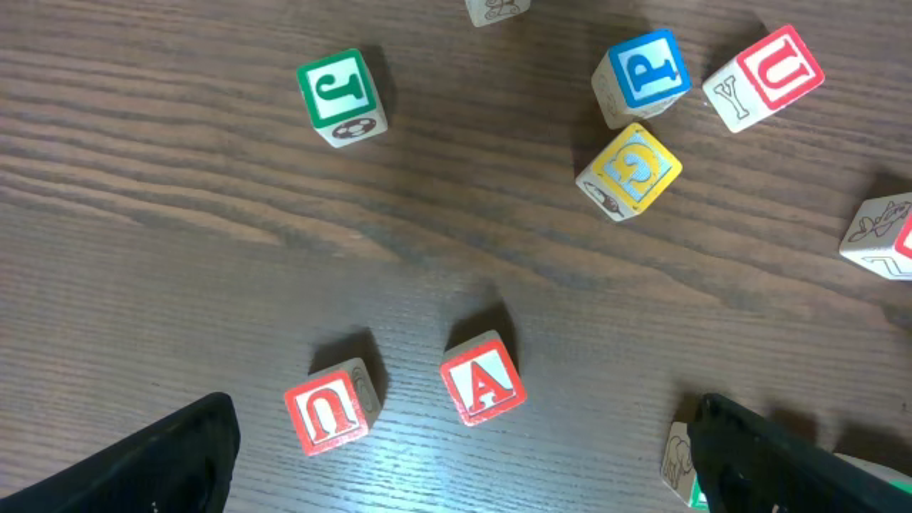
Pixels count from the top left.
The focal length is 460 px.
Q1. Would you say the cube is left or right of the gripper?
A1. Should be right.

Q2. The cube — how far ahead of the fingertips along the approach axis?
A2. About 0.084 metres, forward only.

